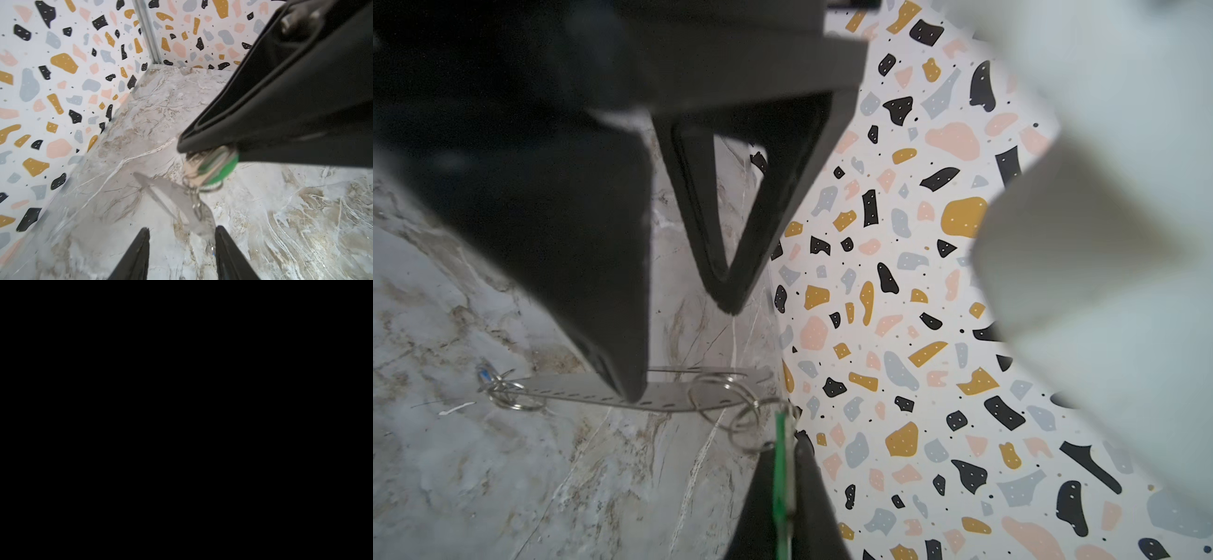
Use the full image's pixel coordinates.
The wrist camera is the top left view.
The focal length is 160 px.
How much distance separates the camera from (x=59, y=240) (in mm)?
337

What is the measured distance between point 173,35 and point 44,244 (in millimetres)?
719

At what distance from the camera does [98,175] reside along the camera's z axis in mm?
415

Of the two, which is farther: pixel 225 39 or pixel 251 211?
pixel 225 39

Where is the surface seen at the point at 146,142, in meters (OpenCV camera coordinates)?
(-0.118, 0.009, 0.451)

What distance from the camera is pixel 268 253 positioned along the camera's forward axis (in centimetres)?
27.9

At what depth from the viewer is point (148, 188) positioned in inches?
14.76

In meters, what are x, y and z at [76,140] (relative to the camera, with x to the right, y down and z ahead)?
(-0.328, 0.001, 0.454)

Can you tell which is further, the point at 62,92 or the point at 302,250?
the point at 62,92

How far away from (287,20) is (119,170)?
430 millimetres

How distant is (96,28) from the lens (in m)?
0.45

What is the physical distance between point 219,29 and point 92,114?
0.49 metres

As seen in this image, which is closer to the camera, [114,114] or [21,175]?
[21,175]

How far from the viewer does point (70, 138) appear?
1.434ft

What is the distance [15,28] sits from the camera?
30.3 centimetres

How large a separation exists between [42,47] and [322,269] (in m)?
0.68

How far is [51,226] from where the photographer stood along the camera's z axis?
35.8cm
